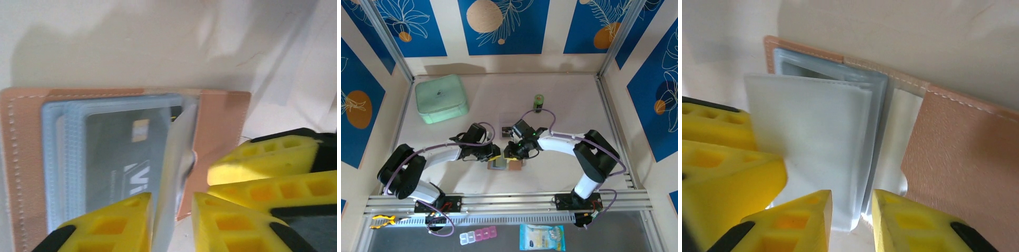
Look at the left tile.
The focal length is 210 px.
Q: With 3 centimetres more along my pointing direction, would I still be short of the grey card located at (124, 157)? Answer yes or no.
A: no
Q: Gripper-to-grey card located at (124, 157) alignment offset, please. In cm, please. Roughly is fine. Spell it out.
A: left by two centimetres / up by one centimetre
